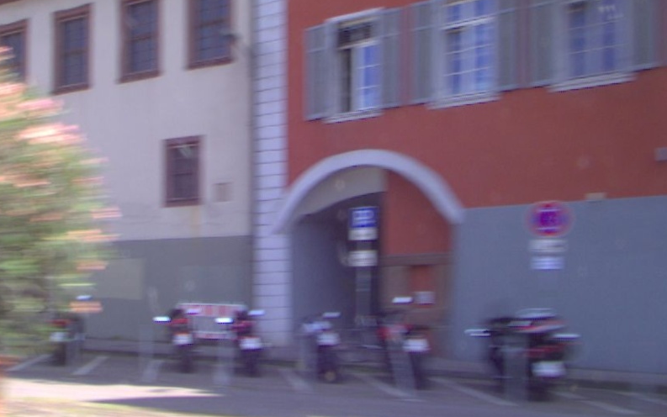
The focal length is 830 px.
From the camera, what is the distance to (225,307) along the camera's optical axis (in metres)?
20.0

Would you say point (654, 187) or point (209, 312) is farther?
point (209, 312)

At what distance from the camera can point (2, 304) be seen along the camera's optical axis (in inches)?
238

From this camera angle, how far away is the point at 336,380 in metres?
14.2

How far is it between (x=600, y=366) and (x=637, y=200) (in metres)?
3.02

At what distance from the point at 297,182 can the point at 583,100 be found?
6736mm

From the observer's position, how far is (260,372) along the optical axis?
602 inches

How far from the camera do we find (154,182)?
858 inches

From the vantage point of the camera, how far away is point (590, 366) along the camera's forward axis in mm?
15682

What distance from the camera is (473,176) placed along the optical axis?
17374 millimetres

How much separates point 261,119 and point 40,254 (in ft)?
49.1

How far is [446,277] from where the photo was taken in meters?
17.9

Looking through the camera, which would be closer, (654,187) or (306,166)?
(654,187)

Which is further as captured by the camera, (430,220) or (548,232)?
(430,220)

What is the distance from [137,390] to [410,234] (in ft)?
25.8

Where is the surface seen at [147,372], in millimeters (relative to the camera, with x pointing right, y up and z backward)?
(-3270, -2764, -14116)

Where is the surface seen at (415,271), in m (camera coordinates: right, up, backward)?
(1.78, -1.37, -18.50)

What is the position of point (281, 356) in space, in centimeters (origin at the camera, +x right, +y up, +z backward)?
(-114, -308, -1763)

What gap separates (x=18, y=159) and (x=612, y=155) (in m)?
12.8

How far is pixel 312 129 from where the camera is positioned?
19.7m

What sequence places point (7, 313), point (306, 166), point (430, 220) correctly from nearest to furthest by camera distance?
point (7, 313), point (430, 220), point (306, 166)

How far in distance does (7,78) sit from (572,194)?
40.0 feet

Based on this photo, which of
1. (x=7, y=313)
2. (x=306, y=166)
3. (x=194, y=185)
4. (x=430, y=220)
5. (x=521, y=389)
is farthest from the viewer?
(x=194, y=185)
